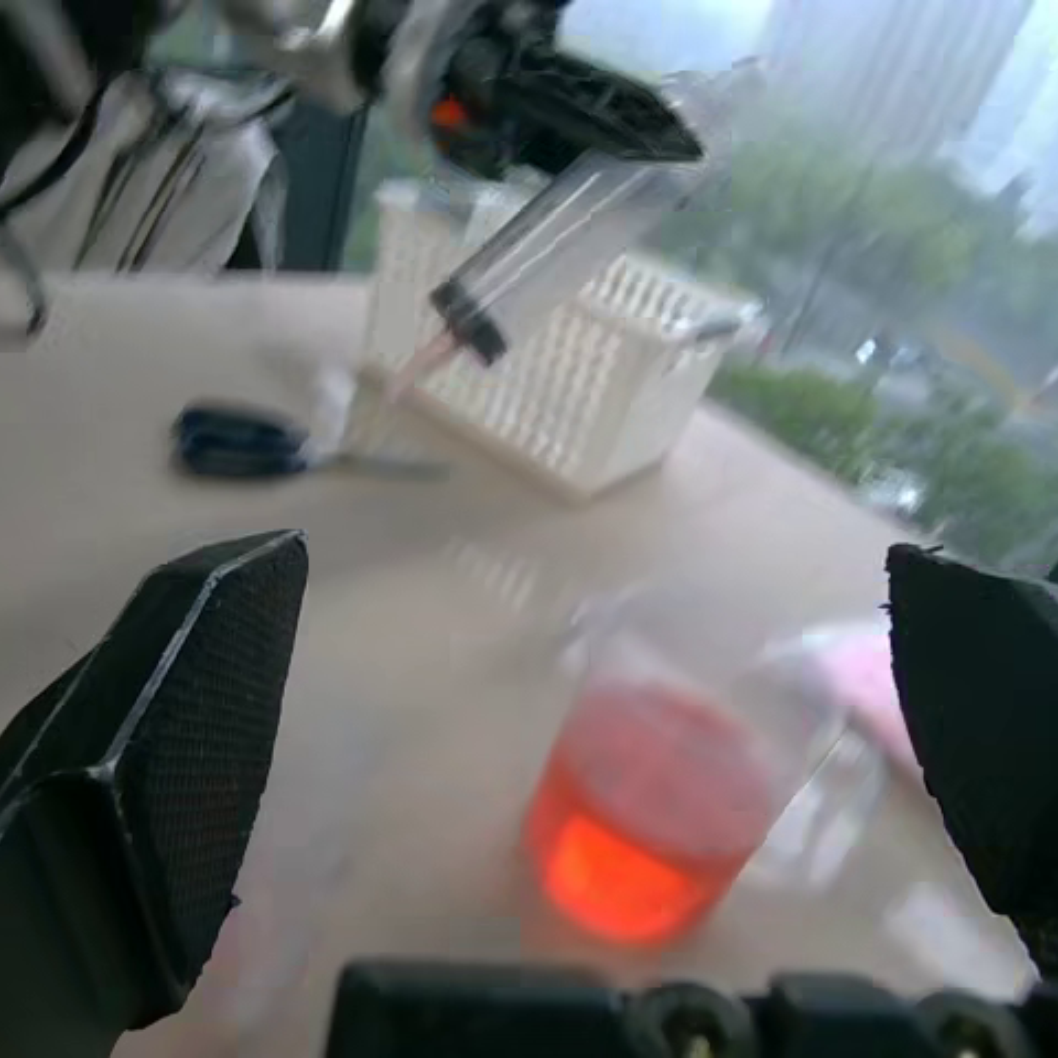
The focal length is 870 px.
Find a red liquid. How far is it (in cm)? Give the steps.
Position in the image: (635, 860)
Endpoints: (548, 765), (743, 863)
Apparent span = sqrt((743 - 548)^2 + (863 - 765)^2) = 218 px
Physical span: about 7.3 cm
Distance = focal length * physical span / apparent span = 870 * 7.3 / 218 = 29.1 cm
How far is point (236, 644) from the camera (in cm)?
8.0
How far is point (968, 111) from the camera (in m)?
0.86
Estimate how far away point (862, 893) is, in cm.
34.6
